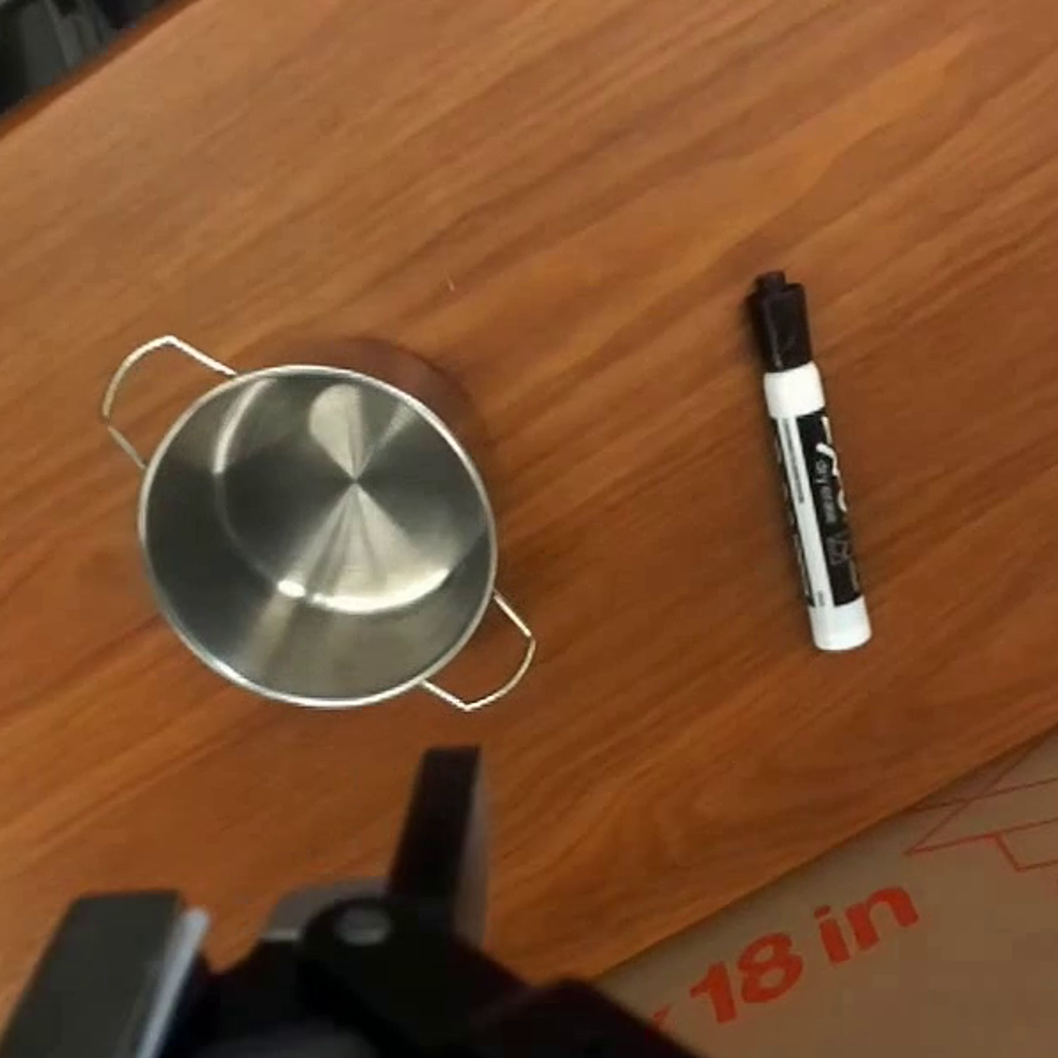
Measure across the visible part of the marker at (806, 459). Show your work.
Actual size ≈ 12.4 cm
Opposite edges: (770, 272), (844, 650)
Apparent size = √((844 − 770)² + (650 − 272)²) = 385 px
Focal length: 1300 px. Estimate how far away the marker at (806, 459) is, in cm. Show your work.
Depth = focal length × actual size / apparent size = 1300 × 12.4 / 385 = 41.9 cm
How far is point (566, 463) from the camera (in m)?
0.41
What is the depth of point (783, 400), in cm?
40.0
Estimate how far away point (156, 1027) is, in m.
0.10
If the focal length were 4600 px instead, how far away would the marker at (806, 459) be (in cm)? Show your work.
Depth = focal length × actual size / apparent size = 4600 × 12.4 / 385 = 148.2 cm
